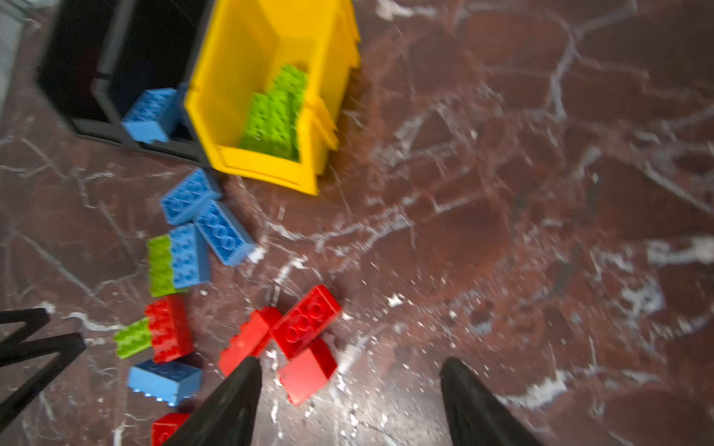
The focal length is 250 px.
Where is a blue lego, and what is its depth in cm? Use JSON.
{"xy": [169, 381], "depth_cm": 25.5}
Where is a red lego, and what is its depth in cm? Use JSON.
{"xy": [172, 342], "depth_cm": 27.4}
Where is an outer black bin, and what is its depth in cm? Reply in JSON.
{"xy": [150, 54], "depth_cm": 28.8}
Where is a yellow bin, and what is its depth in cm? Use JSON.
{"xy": [264, 34], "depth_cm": 27.6}
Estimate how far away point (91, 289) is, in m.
0.337
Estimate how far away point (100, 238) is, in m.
0.344
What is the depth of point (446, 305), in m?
0.228
